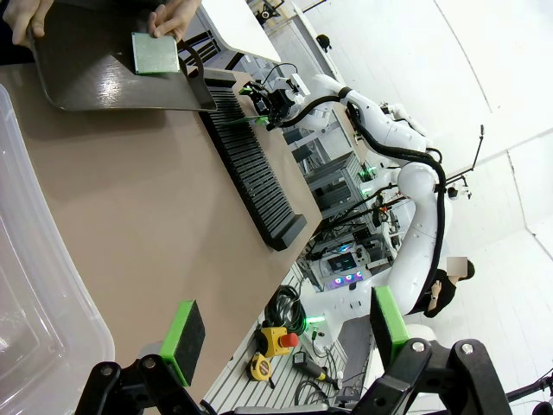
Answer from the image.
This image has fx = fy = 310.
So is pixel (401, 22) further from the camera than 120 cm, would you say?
yep
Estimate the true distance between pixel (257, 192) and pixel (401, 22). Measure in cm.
290.4 cm
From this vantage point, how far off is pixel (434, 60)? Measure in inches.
102.5 in
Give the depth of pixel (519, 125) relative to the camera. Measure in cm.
249.3 cm
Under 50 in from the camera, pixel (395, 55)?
nope
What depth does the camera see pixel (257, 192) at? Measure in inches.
29.9 in
